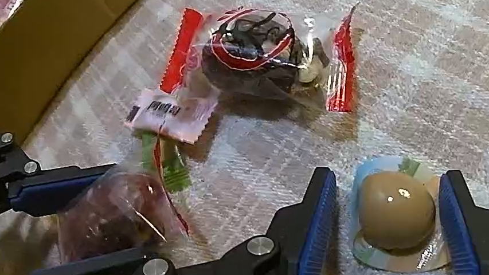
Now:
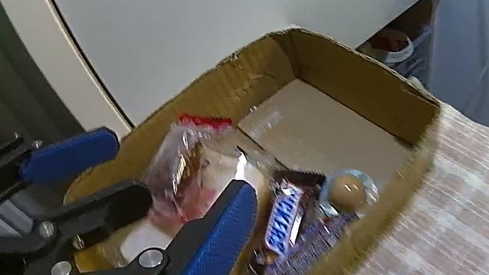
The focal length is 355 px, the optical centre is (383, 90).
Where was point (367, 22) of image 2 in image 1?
out of view
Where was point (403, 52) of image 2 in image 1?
out of view
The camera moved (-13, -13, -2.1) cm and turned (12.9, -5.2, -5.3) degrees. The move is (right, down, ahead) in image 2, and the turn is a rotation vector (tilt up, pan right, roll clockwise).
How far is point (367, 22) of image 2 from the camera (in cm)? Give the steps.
Same point in image 1: out of view, so can't triangulate
Depth by eye ≈ 56.8 cm
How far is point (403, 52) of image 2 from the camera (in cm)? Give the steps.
Same point in image 1: out of view, so can't triangulate
Depth by eye ≈ 72.8 cm
